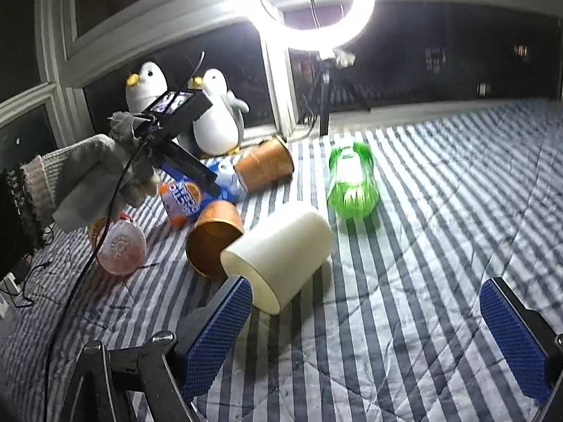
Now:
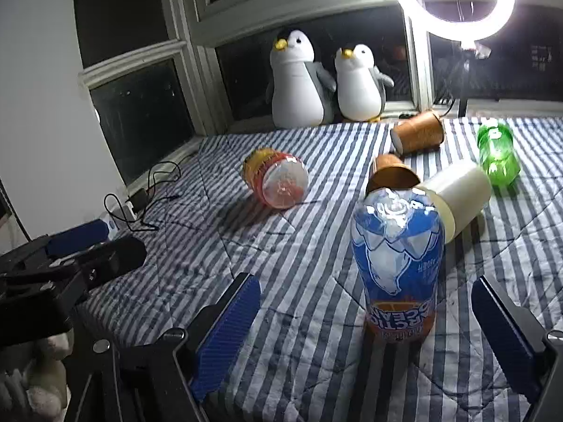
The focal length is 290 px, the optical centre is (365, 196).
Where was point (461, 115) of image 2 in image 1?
[322, 135]
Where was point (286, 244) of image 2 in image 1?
[124, 321]
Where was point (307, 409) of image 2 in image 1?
out of view
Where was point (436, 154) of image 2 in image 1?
[286, 187]
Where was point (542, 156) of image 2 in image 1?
[415, 171]
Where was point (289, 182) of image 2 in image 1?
[125, 245]
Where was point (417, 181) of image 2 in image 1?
[239, 235]
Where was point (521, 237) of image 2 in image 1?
[378, 290]
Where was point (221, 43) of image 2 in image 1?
[87, 82]
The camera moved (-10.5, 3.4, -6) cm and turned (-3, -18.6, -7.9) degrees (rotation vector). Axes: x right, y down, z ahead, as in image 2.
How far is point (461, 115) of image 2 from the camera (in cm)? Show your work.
Same point in image 1: (322, 135)
Lens distortion: too large to triangulate
Depth by eye: about 66.3 cm
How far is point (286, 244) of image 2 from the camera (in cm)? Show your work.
Same point in image 1: (124, 321)
Lens distortion: too large to triangulate
Depth by eye: about 37.2 cm
